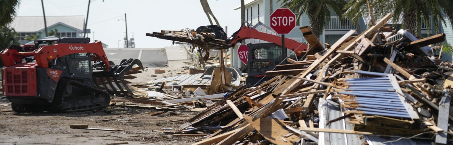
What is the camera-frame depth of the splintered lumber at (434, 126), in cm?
1221.5
